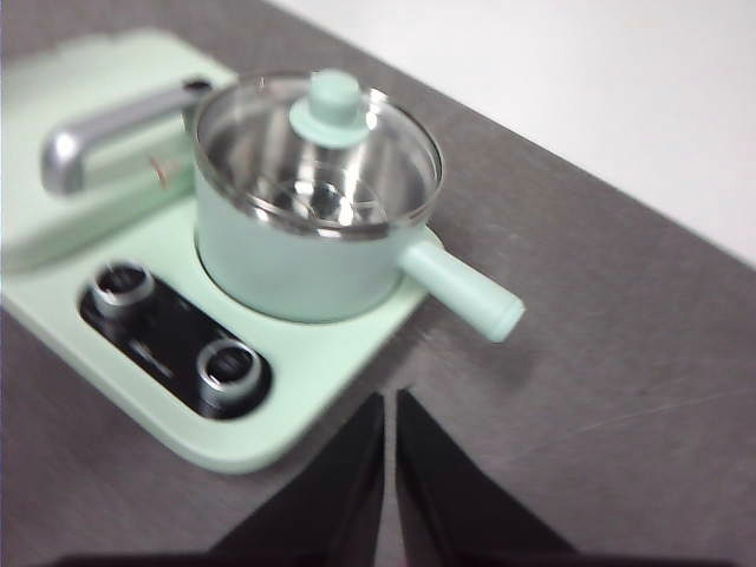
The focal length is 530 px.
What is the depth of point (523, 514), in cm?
7.5
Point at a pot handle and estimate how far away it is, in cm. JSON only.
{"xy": [463, 292], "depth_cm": 32.4}
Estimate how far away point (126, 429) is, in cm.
33.3
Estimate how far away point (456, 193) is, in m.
0.586
